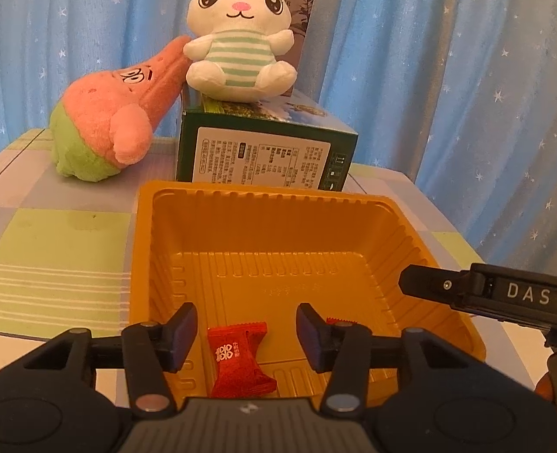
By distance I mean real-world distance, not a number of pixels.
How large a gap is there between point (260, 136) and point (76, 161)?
8.99 inches

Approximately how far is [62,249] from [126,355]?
26.6 centimetres

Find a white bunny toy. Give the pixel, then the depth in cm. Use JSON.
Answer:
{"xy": [242, 42], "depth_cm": 30.7}

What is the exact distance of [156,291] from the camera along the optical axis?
211mm

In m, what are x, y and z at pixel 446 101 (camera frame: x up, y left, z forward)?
(0.284, -0.392, 0.638)

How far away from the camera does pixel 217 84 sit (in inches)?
12.20

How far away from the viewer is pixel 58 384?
5.3 cm

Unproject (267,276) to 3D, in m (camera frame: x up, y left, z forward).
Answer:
(-0.049, 0.010, 0.315)

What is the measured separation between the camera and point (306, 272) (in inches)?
13.08

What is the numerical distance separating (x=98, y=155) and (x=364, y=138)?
58.5 centimetres

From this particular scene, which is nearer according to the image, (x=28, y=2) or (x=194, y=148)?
(x=194, y=148)

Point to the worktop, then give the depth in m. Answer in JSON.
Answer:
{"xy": [39, 260], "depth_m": 0.252}

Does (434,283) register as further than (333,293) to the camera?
No

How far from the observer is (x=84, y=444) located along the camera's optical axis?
0.040 meters

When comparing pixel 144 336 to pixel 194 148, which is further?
pixel 194 148

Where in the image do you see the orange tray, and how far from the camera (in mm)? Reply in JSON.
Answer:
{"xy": [213, 225], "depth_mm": 303}

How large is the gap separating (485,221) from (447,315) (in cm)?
72.7

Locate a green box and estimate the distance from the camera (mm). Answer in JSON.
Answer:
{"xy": [266, 156], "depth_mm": 352}

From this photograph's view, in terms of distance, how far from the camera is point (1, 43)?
0.537 meters

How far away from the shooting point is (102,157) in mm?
346

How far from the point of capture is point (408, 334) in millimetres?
90
